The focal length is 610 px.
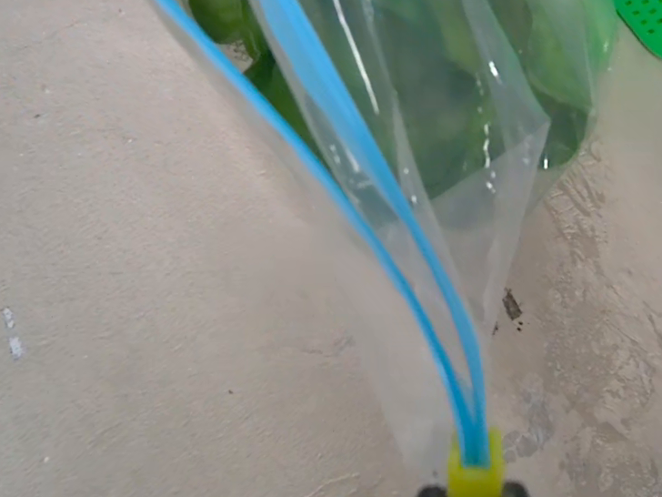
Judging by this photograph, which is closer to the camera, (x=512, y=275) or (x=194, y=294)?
(x=194, y=294)

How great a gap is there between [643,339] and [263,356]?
0.699 feet

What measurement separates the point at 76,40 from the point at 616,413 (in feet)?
0.991

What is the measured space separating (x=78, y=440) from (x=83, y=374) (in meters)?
0.020

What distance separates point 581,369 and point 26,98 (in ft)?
0.896

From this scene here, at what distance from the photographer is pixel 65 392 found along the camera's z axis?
0.245 metres

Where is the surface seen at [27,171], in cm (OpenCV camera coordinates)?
(-10.5, -2.8, 25.1)

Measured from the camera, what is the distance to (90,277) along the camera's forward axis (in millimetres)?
252

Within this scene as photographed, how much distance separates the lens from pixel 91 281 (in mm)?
252

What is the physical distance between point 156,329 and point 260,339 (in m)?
0.038

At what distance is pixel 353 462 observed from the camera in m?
0.270

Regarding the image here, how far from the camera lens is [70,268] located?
0.822ft

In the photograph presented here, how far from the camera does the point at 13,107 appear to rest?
0.252 m

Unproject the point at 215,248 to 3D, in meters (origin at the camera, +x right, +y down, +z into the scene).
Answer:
(-0.043, -0.001, 0.266)

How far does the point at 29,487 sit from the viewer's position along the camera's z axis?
0.785 ft

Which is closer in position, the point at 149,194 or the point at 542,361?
the point at 149,194

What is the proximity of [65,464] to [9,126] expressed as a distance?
4.46 inches

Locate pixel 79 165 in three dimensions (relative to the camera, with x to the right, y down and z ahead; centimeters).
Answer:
(-9.0, -3.1, 25.6)

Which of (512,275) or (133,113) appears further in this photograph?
(512,275)

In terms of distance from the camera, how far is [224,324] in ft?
0.863

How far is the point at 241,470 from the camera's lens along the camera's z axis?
0.258 meters
